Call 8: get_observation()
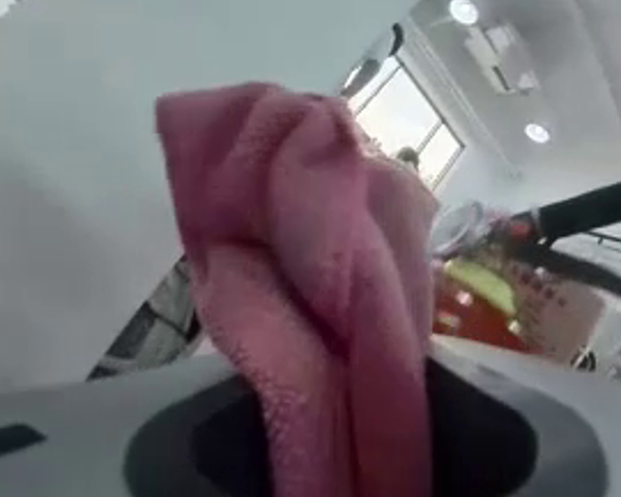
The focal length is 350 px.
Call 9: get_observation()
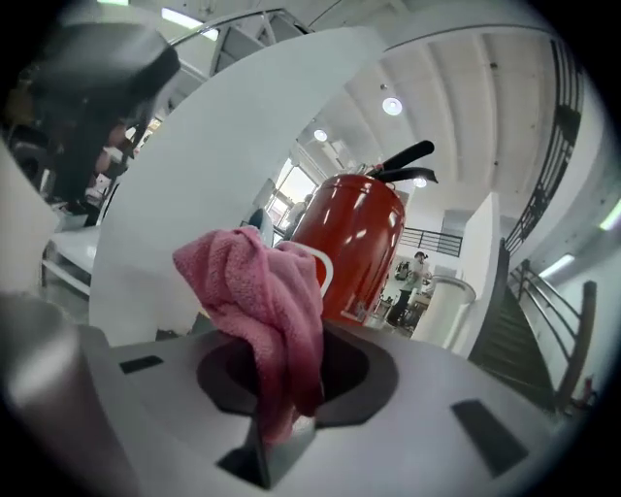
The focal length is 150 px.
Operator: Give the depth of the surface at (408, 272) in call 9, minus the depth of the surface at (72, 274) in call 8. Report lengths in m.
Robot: 2.1 metres
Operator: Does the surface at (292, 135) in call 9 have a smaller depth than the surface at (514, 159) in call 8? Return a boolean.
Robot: true
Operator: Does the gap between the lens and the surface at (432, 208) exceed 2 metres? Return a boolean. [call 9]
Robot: true
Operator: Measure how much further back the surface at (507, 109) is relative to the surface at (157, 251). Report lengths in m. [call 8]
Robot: 5.5 metres
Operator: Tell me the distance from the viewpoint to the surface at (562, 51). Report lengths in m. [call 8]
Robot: 4.1 metres
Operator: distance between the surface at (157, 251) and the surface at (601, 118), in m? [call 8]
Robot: 7.1 metres
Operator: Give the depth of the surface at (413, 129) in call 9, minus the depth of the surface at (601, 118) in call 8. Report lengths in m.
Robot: -1.2 metres
